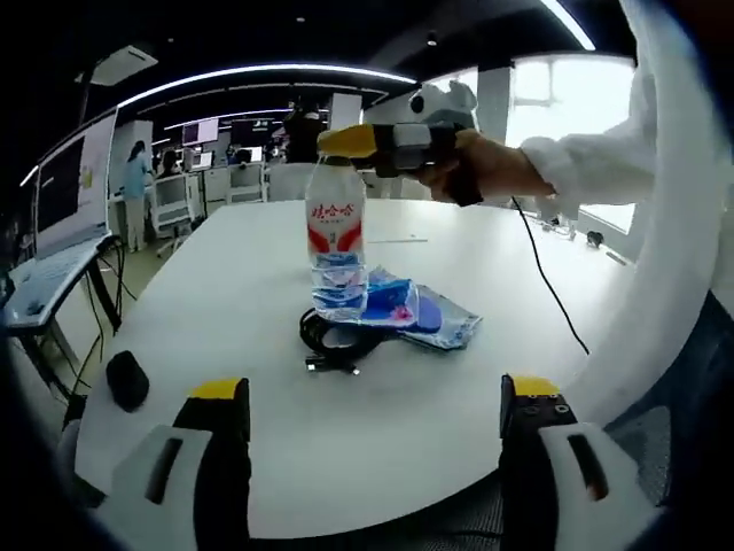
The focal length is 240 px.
measured depth of the spot at column 526, row 106 (centimetres): 191.5
which nearer the spot at column 335, row 93 vs the spot at column 369, row 80: spot at column 369, row 80
camera proximity the spot at column 454, row 386 vs the spot at column 485, row 300: spot at column 454, row 386
range to the spot at column 517, row 290 (centimetres): 47.2
the spot at column 560, row 386 distance from viewpoint (centimetres): 23.7
